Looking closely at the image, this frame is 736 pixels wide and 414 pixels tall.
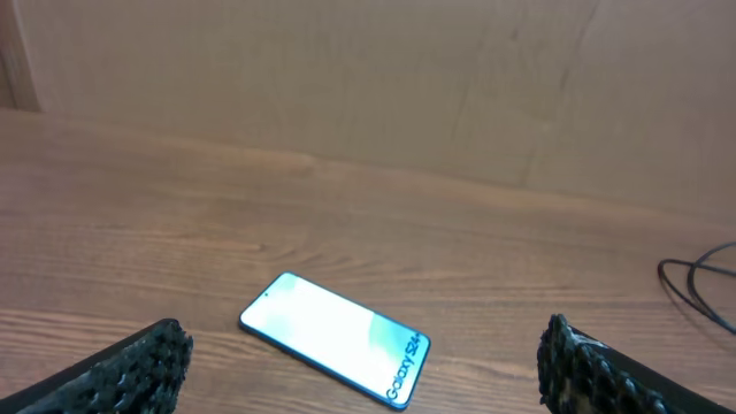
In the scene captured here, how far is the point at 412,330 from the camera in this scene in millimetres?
337

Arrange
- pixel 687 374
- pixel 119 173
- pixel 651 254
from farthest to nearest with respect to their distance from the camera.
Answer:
pixel 651 254
pixel 119 173
pixel 687 374

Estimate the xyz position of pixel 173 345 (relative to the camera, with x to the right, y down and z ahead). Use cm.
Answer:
(-4.7, 3.3, 8.9)

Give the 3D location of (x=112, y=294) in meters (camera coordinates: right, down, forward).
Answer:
(-0.227, 0.077, 0.327)

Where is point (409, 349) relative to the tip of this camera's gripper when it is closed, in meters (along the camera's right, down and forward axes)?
(0.036, 0.087, 0.225)

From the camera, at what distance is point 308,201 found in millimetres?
511

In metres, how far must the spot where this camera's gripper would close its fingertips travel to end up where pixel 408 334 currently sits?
0.254

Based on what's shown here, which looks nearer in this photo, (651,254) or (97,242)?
(97,242)

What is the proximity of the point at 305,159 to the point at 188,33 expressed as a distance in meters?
0.248

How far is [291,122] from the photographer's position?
611mm

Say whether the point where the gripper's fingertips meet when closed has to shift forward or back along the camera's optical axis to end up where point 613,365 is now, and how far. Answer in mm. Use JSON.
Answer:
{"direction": "back", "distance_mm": 24}

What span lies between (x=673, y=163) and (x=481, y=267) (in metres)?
0.465

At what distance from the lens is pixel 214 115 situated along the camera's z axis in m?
0.605

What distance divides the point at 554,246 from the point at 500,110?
0.231 metres

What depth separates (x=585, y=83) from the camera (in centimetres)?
57.8

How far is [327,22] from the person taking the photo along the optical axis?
0.535 metres

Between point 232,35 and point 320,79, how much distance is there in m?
0.140

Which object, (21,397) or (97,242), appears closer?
(21,397)

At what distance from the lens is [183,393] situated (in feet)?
0.872

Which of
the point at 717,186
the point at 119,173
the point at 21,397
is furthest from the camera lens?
the point at 717,186

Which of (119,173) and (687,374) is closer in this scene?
(687,374)

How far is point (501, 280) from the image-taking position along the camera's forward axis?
435mm

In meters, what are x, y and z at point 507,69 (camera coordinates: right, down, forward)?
(0.212, -0.211, 0.568)

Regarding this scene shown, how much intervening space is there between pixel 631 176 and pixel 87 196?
83.2cm

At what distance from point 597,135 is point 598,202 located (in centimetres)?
12.6

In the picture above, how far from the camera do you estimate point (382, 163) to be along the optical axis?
648 mm

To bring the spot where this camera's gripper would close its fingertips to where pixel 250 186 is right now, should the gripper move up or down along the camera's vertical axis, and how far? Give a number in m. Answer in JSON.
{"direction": "up", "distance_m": 0.063}
